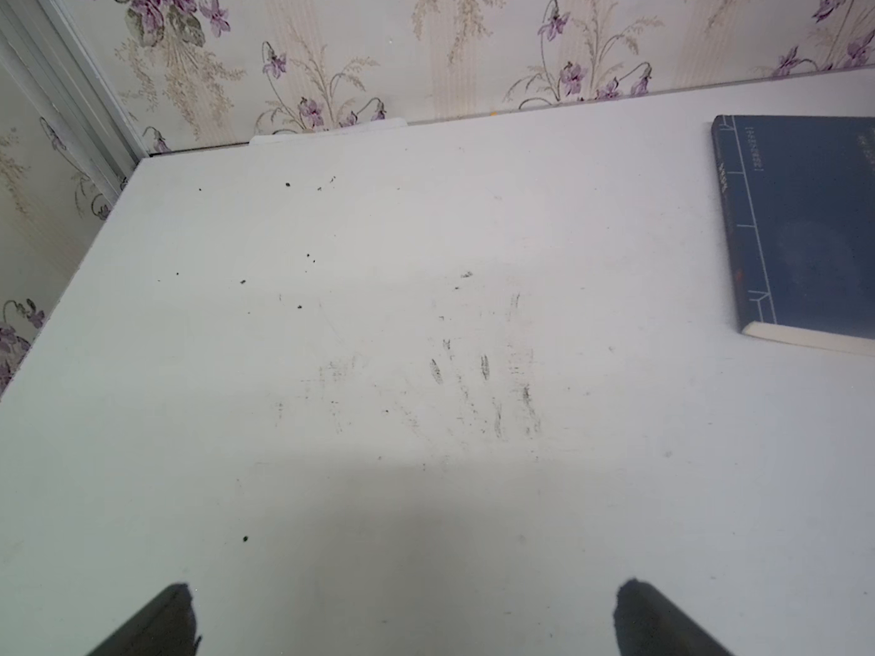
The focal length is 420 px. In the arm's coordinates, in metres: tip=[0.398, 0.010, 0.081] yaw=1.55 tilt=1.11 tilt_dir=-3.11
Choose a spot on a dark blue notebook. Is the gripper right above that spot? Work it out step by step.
Dark blue notebook: at (873, 234)
Going straight down, the gripper lands at: (441, 641)
Offset right in the image: about 0.233 m
Offset up in the image: about 0.167 m
Image right, in the arm's axes = (cos(yaw), sin(yaw)) = (cos(1.55), sin(1.55)) = (0.021, 1.000)
Image up, in the arm's axes = (-sin(yaw), cos(yaw)) = (-1.000, 0.021)
Move = offset right * image right + offset up * image up = 0.233 * (0.021, 1.000) + 0.167 * (-1.000, 0.021) = (-0.162, 0.237) m
Goal = tip + move = (0.398, 0.010) + (-0.162, 0.237) = (0.236, 0.247) m
Length of the move = sqrt((-0.162)^2 + 0.237^2) = 0.287 m
Lined up (within 0.02 m)? 0.287 >= 0.02, so no
